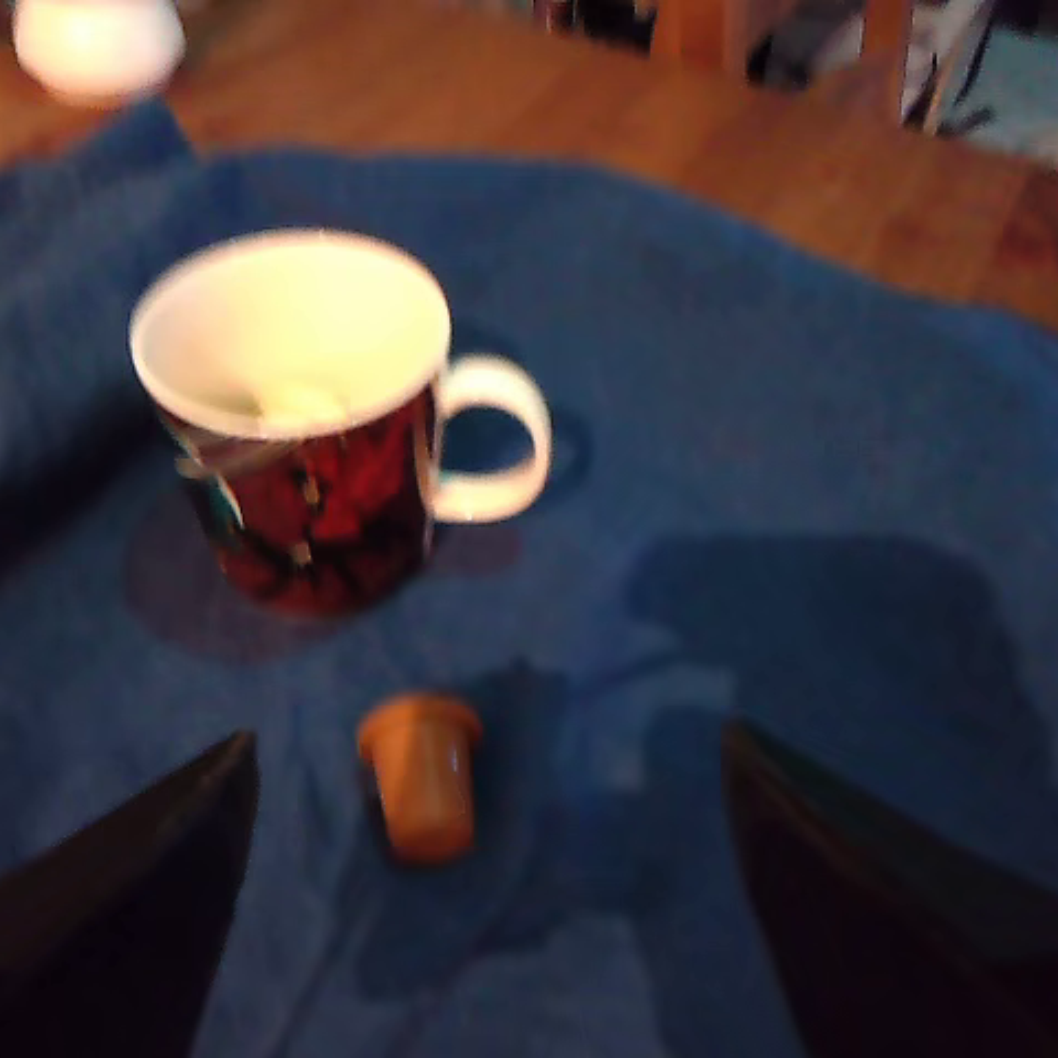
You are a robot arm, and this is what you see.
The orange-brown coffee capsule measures 2.6 cm across.
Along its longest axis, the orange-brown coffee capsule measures 3.9 cm.
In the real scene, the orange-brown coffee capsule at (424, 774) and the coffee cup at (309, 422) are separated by 8.6 cm, point to point.
